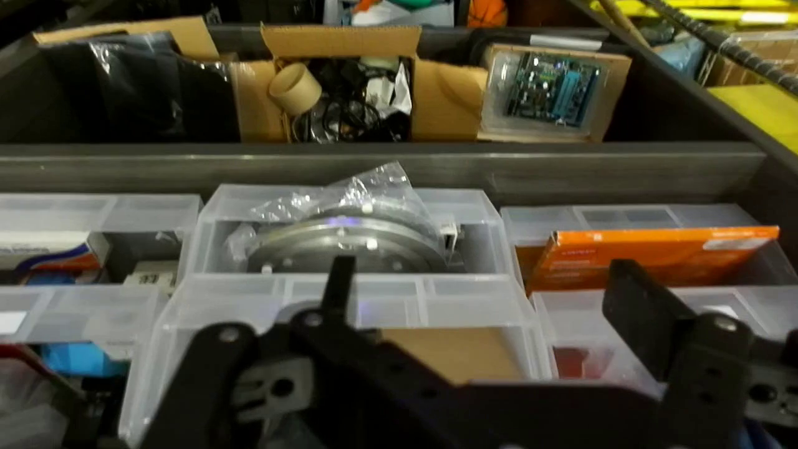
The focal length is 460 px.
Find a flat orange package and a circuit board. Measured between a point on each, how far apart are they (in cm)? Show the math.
Flat orange package: at (679, 248), depth ≈ 45.0 cm
Circuit board: at (555, 87), depth ≈ 69.8 cm
Difference across the image ≈ 23.6 cm
Depth difference = 69.8 - 45.0 = 24.8 cm
Straight-line distance = √(difference across the image² + depth difference²) = √(23.6² + 24.8²) = 34.2 cm
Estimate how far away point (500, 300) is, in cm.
35.5
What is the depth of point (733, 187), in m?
0.506
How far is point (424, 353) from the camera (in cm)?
34.7
